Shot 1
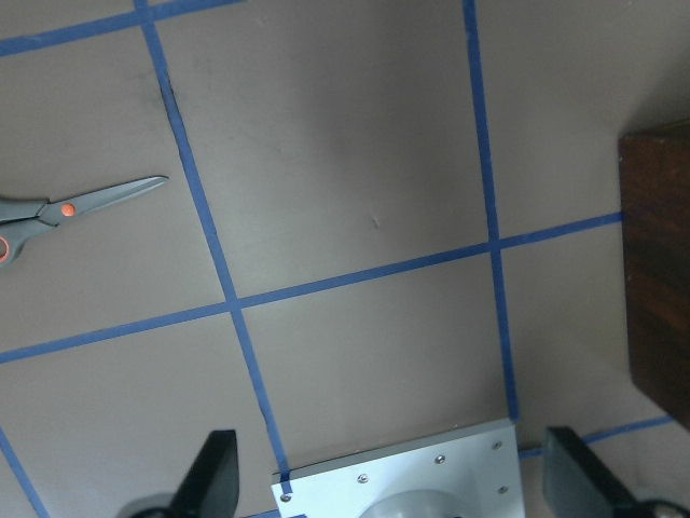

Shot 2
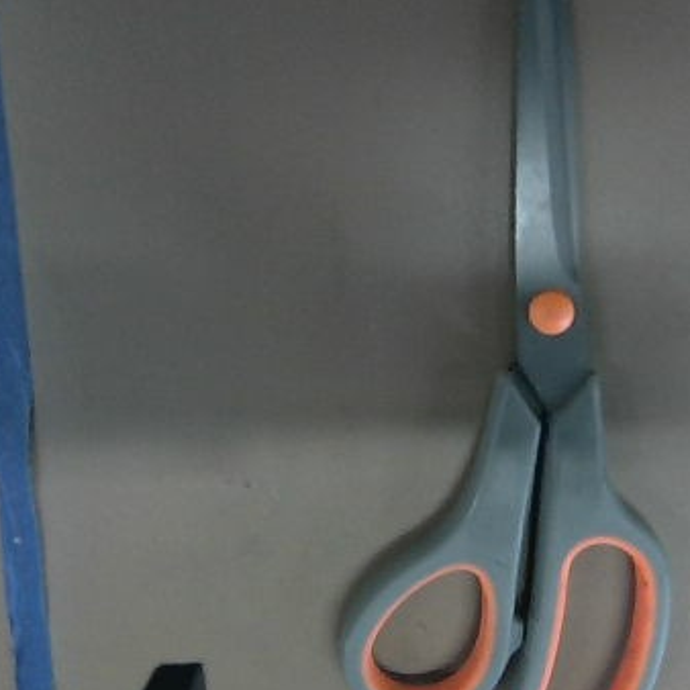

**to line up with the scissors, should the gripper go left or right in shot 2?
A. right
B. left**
A. right

